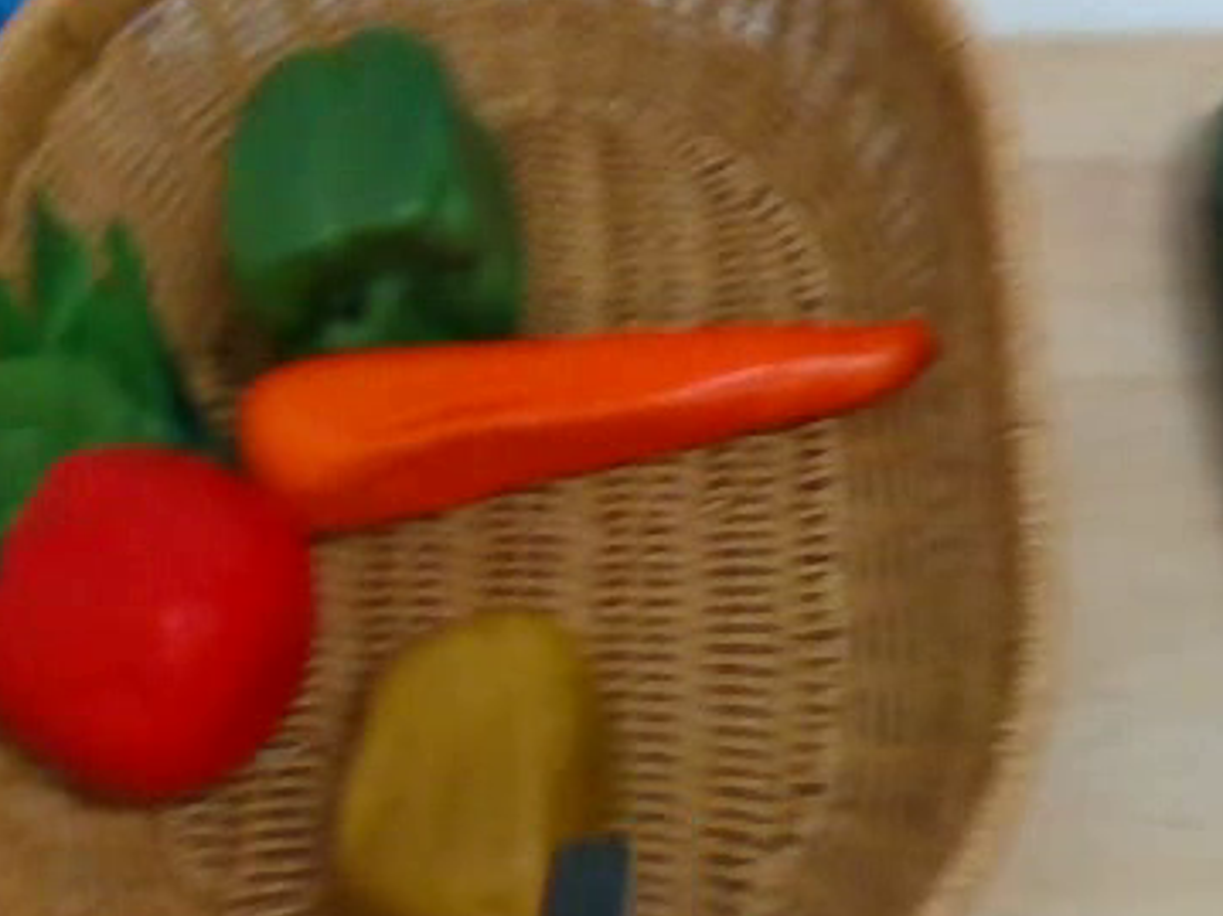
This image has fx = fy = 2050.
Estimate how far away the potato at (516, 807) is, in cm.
46.9
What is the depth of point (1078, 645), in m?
0.516
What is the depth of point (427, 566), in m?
0.528
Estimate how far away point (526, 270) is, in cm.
56.2
